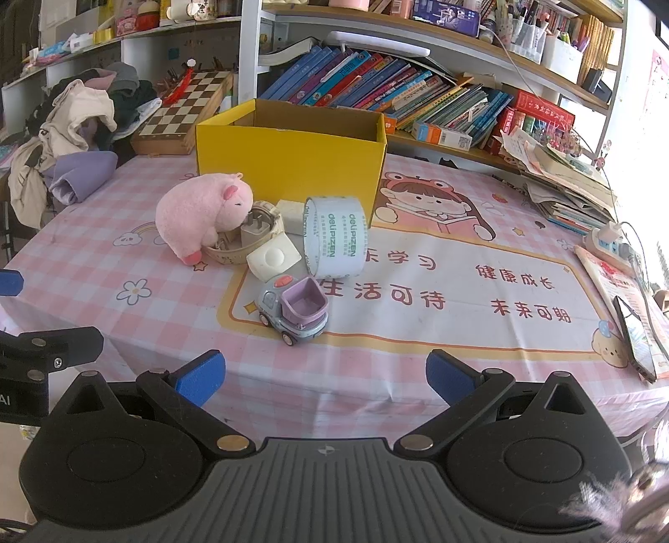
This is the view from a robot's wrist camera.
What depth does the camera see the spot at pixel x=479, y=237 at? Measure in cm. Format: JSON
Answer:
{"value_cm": 43.3}
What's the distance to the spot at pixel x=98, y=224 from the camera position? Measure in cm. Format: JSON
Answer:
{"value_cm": 36.0}
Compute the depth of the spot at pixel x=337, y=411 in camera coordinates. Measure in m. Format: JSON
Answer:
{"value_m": 0.245}
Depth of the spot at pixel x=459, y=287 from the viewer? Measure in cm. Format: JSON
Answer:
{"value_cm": 33.7}
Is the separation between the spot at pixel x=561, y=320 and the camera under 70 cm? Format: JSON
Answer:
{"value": true}
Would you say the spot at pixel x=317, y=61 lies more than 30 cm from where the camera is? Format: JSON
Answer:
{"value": true}
